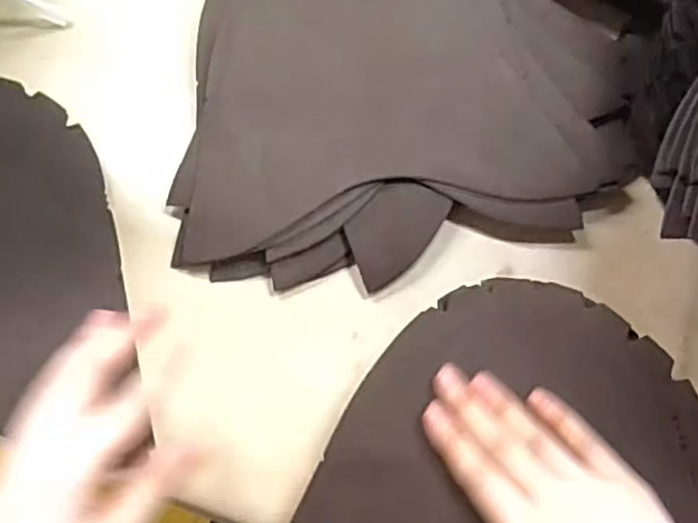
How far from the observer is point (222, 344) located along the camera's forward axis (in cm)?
41.2

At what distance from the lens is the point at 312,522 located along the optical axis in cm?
36.8

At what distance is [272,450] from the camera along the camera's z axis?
0.40 metres

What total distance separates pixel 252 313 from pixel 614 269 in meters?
0.23

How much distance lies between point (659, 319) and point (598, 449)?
0.341 feet

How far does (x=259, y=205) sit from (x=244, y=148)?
0.04m

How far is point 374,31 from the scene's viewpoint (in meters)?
0.46

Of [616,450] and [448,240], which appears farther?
[448,240]

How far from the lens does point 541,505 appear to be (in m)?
0.34

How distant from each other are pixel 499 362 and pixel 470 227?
0.10 metres

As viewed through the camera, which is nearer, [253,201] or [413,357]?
[413,357]

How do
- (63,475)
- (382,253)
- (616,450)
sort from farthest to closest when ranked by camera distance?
(382,253) → (616,450) → (63,475)

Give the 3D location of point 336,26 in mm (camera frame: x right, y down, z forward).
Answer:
(-8, -160, 455)

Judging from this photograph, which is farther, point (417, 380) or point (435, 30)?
point (435, 30)

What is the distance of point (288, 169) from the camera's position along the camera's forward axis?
0.43m

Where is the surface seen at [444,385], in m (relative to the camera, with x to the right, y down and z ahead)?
(0.052, 0.067, 0.375)

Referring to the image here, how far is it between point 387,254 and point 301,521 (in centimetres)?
15.8

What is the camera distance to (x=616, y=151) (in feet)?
1.43

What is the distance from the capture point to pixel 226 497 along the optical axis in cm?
38.3

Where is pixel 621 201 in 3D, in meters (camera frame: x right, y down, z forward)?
(0.181, -0.040, 0.444)

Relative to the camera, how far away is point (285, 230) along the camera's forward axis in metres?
0.42

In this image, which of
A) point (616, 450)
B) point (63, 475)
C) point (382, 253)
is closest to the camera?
point (63, 475)

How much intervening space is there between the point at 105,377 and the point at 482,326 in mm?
201
